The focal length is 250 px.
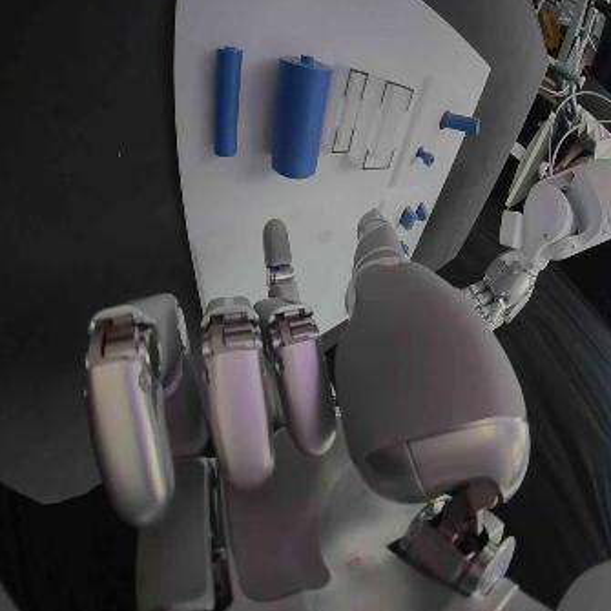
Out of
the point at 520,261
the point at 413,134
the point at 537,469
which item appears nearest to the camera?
the point at 413,134

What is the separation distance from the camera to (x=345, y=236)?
0.282m

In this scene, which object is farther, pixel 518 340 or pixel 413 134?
pixel 518 340

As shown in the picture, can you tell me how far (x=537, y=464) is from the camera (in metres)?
0.669

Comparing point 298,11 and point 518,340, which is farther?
point 518,340

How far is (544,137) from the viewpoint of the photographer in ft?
3.016

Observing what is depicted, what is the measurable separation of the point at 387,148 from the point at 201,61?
0.174 meters

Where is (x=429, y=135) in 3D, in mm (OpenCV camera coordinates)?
(147, -164, 239)

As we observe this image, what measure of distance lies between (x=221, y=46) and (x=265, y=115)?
0.159 ft

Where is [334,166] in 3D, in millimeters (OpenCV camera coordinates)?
(25, -100, 206)

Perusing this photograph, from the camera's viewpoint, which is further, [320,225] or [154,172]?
[320,225]

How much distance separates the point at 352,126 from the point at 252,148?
0.088m

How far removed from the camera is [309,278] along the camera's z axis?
29.1 centimetres

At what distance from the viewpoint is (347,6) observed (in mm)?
113

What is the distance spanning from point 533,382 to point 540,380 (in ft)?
0.254

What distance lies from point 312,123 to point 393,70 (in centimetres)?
10.5

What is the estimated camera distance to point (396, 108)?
0.185m

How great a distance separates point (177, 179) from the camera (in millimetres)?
140

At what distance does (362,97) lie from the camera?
0.548 feet

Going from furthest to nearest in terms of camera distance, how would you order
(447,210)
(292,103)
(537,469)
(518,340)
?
(518,340) > (537,469) > (447,210) > (292,103)

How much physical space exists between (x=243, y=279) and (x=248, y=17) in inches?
6.78

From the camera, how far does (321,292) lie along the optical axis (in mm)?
330

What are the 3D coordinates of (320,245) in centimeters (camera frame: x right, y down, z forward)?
(1.6, -5.3, 26.5)
